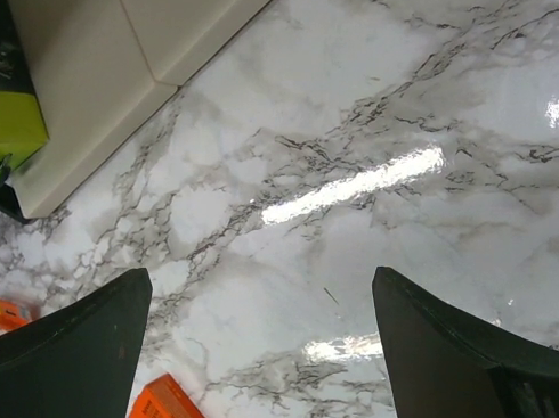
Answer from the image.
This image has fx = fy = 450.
Q1. How far away does the surface at x=283, y=188 sit from the point where this was shot? Give it in centimeters. Round it. Reply in plain English.
A1. That's 29 centimeters.

Q2. Now find how far the surface at x=283, y=188 is from the surface at x=178, y=223. Give it in centimeters. Round it. Reply in plain English.
A2. Roughly 11 centimeters.

Q3. Tell me the distance from the viewpoint to the surface at x=21, y=219. Give it in centimeters. Round it. Reply in plain English.
A3. The depth is 45 centimeters.

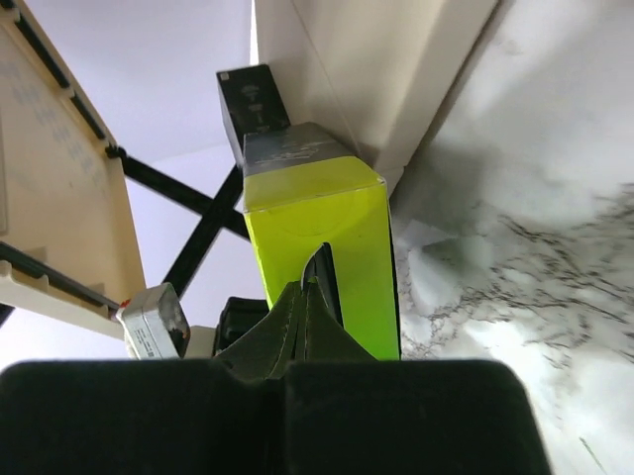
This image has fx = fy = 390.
Q4. How far away does the surface at x=307, y=142 sit from the point where this was shot? Give it in centimeters. Round it. Reply in plain English.
A4. That's 24 centimeters.

Q5. Now find how far the surface at x=609, y=189 is from the surface at x=321, y=111. Give it in centimeters. Round it. Reply in plain English.
A5. Roughly 19 centimeters.

Q6. Tell me the distance from the viewpoint to the surface at x=226, y=354. Give it in centimeters. Round it. Reply in plain English.
A6. The depth is 8 centimeters.

